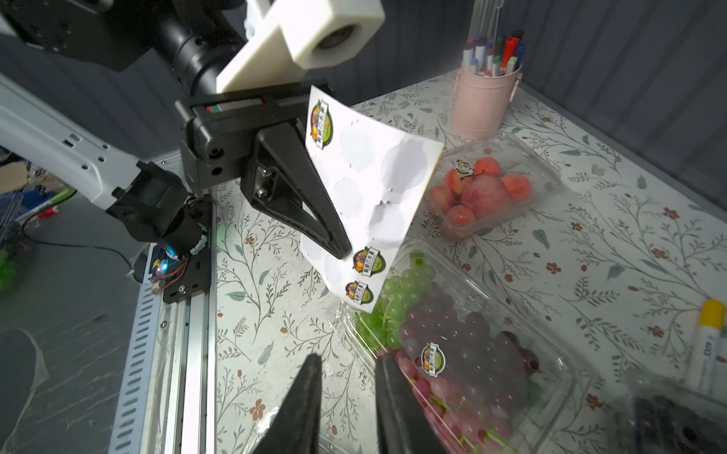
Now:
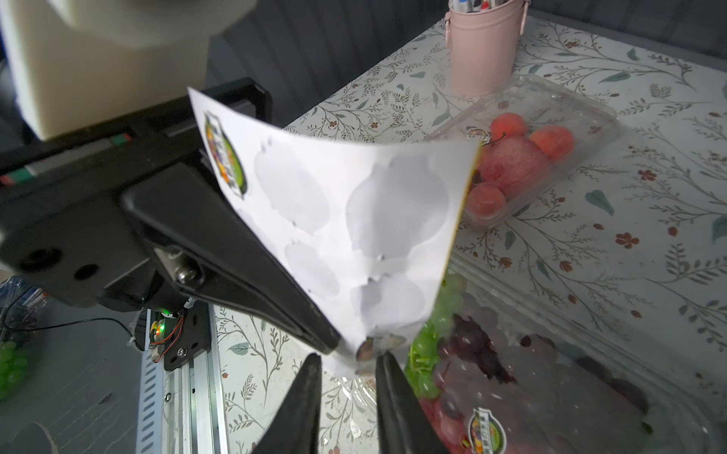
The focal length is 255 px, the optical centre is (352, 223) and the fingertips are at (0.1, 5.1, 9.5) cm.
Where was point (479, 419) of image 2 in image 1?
[429, 349]
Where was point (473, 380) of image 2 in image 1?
[429, 334]
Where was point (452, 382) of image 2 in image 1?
[413, 334]
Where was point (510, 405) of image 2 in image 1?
[452, 351]
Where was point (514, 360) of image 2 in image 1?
[459, 328]
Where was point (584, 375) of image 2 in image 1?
[504, 344]
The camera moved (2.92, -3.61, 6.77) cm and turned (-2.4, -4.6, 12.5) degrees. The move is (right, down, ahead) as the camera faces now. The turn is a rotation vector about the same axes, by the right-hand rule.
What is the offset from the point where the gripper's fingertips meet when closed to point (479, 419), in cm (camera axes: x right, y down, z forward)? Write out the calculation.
Match in image 1: (429, 349)
Lens distortion: small
Corrected for the turn = (429, 349) rotated by (2.4, 4.6, -12.5) degrees = (475, 318)
Parallax in y = 318 - 419 = -101 px
Pixels from centre = 318 - 223 = 95 px
Depth = (focal length × move down - pixels from centre × move ahead) / parallax = (255 × (-3.61) - 95 × 6.77) / (-101) = (-920.55 - 643.15) / (-101) = -1563.7 / (-101) = 15.5 cm
Right of the camera ≈ 7.8 cm
Down from the camera ≈ 11.2 cm
From the fingertips = (right, down, depth) - fingertips = (7.8, 11.2, 15.5) - (0.1, 5.1, 9.5) = (7.7, 6.1, 6.0) cm
Between the fingers? no
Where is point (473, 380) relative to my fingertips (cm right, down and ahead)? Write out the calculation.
Match in image 1: (429, 334)
Lens distortion: small
Corrected for the turn = (429, 334) rotated by (2.4, 4.6, -12.5) degrees = (472, 303)
Parallax in y = 303 - 380 = -77 px
Pixels from centre = 303 - 223 = 80 px
Depth = (focal length × move down - pixels from centre × move ahead) / parallax = (255 × (-3.61) - 80 × 6.77) / (-77) = (-920.55 - 541.6) / (-77) = -1462.15 / (-77) = 19.0 cm
Right of the camera ≈ 9.1 cm
Down from the camera ≈ 11.0 cm
From the fingertips = (right, down, depth) - fingertips = (9.1, 11.0, 19.0) - (0.1, 5.1, 9.5) = (9.0, 5.9, 9.5) cm
Between the fingers? no
